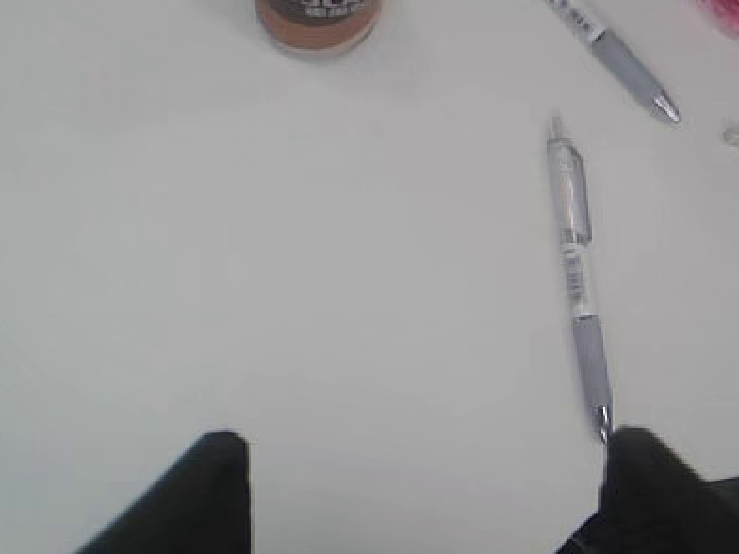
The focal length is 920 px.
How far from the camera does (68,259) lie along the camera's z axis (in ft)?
1.289

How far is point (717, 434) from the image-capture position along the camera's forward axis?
0.413m

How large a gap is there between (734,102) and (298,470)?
0.889 feet

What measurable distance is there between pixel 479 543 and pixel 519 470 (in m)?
0.035

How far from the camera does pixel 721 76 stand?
447mm

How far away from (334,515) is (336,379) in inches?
2.18

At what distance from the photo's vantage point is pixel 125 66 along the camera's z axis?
16.25 inches

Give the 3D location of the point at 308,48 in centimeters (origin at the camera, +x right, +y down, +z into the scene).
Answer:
(-2.7, -10.1, 40.8)

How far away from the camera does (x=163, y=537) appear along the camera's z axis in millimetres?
92

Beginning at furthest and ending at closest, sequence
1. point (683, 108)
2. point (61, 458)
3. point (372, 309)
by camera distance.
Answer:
point (683, 108)
point (372, 309)
point (61, 458)

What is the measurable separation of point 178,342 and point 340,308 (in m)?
0.069

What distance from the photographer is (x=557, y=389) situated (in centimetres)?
40.7

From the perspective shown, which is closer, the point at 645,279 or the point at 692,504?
the point at 692,504

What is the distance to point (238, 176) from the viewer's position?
40.8cm

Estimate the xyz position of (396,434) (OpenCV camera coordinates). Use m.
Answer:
(0.012, 0.067, 0.395)

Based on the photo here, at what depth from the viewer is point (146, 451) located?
38.1 centimetres

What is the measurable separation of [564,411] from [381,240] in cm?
11.0

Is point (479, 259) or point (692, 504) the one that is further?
point (479, 259)

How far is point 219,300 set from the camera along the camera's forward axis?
396mm

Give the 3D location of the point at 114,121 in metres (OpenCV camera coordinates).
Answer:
(-0.111, -0.068, 0.407)

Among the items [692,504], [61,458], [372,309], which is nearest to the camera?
[692,504]

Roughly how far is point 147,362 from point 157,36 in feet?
0.477

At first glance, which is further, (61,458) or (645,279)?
(645,279)
